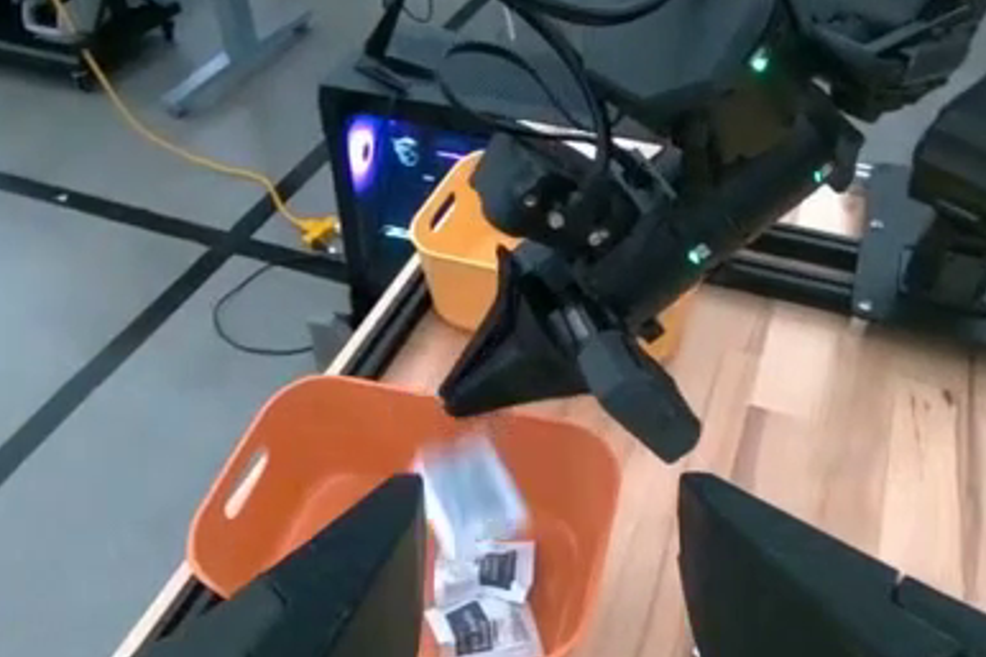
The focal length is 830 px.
Q1. Is the gripper located left or right of the orange bin near (341,430) in the camera view? Answer in JSON.
A1. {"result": "right"}

Q2. The gripper should back off from the small packet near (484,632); which way should it move sideways? Answer in JSON.
A2. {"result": "right"}

Q3. Down or up in the picture: which way must the small packet go to end up at the orange bin near (341,430)? Answer in JSON.
A3. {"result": "up"}

